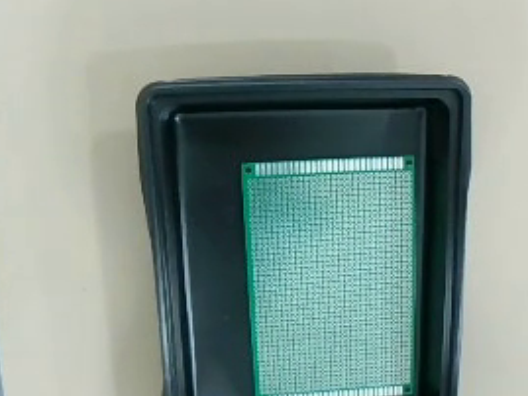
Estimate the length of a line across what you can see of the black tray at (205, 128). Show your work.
Actual size ≈ 13.1 cm
Opposite edges: (155, 287), (461, 277)
Size in pixels = √((461 − 155)² + (287 − 277)²) = 306 px
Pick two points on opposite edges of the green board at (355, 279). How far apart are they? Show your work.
Actual size ≈ 7.9 cm
Opposite edges: (248, 284), (415, 277)
Size in pixels = √((415 − 248)² + (284 − 277)²) = 167 px
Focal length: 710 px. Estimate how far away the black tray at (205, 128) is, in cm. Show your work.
Distance = focal length × actual size ÷ size in pixels = 710 × 13.1 ÷ 306 = 30.4 cm
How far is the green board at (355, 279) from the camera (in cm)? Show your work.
Distance = focal length × actual size ÷ size in pixels = 710 × 7.9 ÷ 167 = 33.6 cm
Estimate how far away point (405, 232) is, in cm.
32.4
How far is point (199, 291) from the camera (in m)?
0.327
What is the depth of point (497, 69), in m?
0.309
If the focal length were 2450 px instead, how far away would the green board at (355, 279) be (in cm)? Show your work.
Distance = focal length × actual size ÷ size in pixels = 2450 × 7.9 ÷ 167 = 115.9 cm
